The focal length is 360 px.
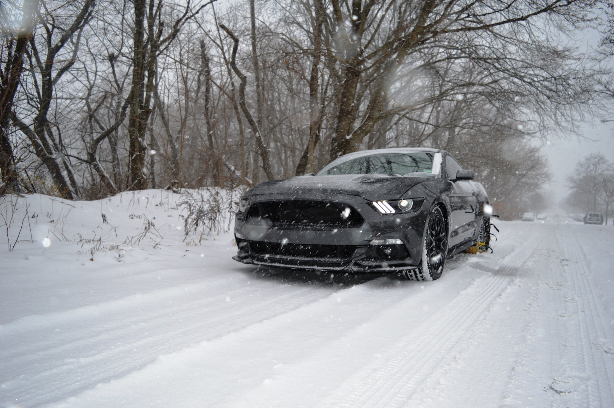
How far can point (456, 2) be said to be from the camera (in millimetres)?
7793

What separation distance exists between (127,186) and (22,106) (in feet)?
8.62

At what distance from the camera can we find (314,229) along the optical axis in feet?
9.90

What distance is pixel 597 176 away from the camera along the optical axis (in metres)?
68.4

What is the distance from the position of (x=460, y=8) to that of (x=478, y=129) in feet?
11.9

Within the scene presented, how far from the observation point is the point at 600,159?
66875 millimetres

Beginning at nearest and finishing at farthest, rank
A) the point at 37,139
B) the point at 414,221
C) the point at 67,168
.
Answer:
the point at 414,221, the point at 37,139, the point at 67,168

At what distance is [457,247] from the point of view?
4.19 meters

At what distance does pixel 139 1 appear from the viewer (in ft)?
30.1

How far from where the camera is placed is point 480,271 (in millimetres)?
4012

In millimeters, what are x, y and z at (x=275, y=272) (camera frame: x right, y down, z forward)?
(-331, 720, 3758)

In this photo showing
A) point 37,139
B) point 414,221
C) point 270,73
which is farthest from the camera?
point 270,73

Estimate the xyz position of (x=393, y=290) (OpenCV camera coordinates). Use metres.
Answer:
(0.75, 0.76, 3.11)

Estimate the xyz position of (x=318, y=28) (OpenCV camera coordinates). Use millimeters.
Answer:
(295, -4307, 8781)

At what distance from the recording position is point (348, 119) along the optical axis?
326 inches

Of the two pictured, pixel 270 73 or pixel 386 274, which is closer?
pixel 386 274

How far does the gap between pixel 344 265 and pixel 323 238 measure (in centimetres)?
27

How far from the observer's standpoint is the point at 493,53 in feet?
28.3

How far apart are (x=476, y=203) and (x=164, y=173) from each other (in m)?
7.65

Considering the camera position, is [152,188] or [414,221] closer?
[414,221]

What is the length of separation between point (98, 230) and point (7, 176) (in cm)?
110

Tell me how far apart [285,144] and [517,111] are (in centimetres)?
696

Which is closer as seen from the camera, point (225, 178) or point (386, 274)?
point (386, 274)
